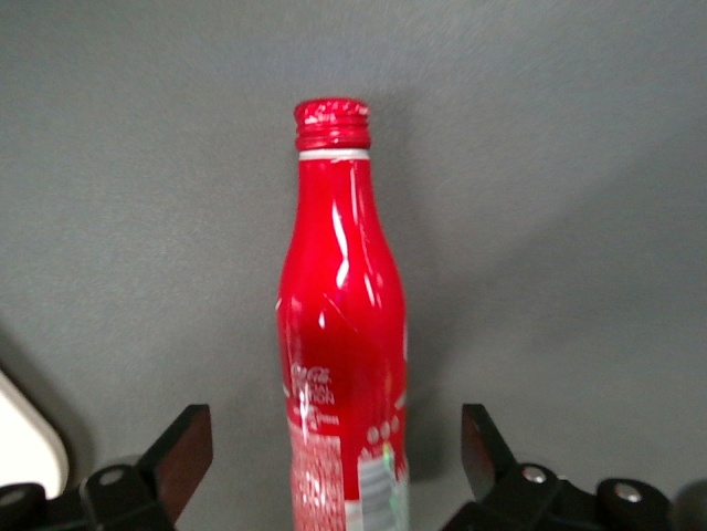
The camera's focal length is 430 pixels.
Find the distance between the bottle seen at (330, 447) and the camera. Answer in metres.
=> 0.145m
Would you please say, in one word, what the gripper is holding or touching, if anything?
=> Nothing
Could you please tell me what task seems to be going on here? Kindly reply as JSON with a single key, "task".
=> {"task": "reaching to grasp a red bottle"}
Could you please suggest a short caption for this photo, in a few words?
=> Red bottle between open gripper jaws
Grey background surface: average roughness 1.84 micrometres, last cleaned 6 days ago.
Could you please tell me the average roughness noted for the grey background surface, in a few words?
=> 1.84 micrometres
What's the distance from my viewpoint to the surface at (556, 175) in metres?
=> 0.178m
